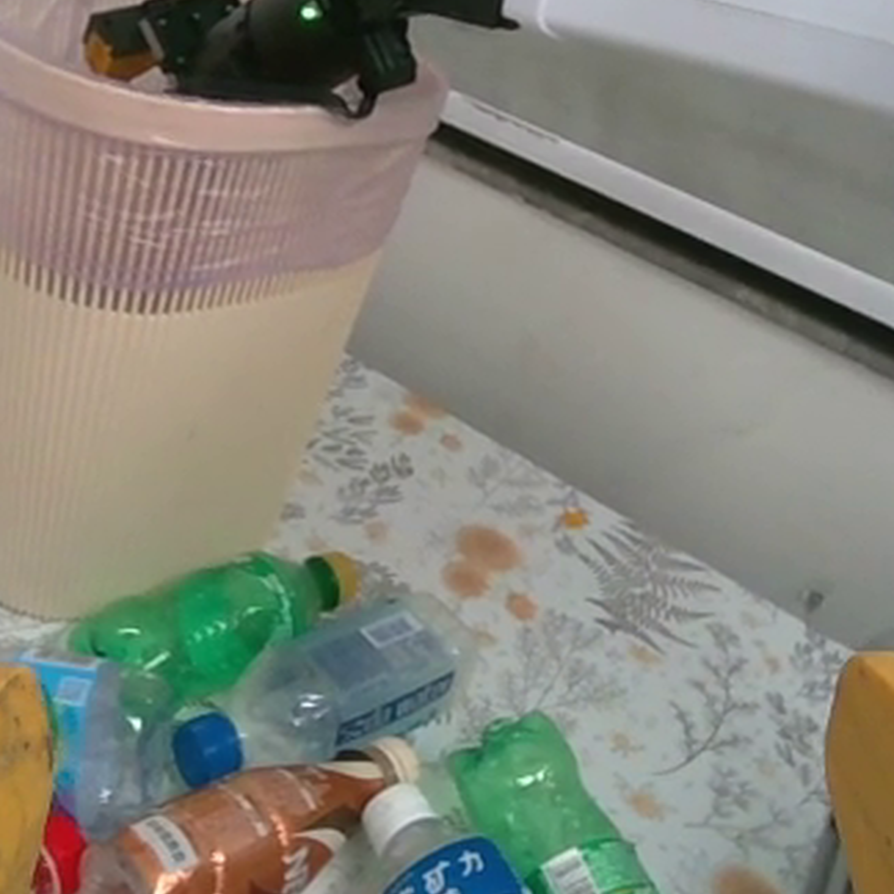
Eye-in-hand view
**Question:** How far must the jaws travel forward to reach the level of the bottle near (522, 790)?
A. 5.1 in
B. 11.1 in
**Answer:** B

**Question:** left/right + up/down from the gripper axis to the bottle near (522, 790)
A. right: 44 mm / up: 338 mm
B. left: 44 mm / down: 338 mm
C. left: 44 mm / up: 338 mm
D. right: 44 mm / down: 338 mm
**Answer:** D

